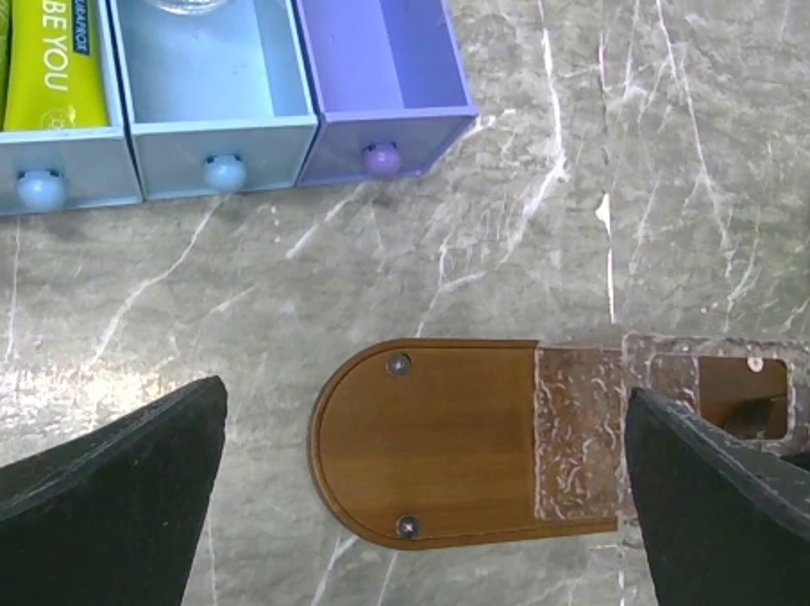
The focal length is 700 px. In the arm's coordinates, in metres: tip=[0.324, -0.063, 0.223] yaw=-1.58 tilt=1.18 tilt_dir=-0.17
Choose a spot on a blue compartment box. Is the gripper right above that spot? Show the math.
Blue compartment box: at (379, 49)
Where the gripper would land: (283, 458)
Offset right in the picture ≈ 0.035 m
Offset up in the picture ≈ 0.230 m
Picture right, in the arm's axes = (cos(yaw), sin(yaw)) = (cos(-1.58), sin(-1.58)) = (-0.009, -1.000)
Picture up, in the arm's axes = (-sin(yaw), cos(yaw)) = (1.000, -0.009)
Move = offset right * picture right + offset up * picture up = 0.035 * (-0.009, -1.000) + 0.230 * (1.000, -0.009) = (0.230, -0.037) m
Target = tip + move = (0.324, -0.063) + (0.230, -0.037) = (0.554, -0.100) m
Distance to move = sqrt(0.230^2 + (-0.037)^2) = 0.233 m
Lined up (within 0.02 m)? 0.233 >= 0.02, so no
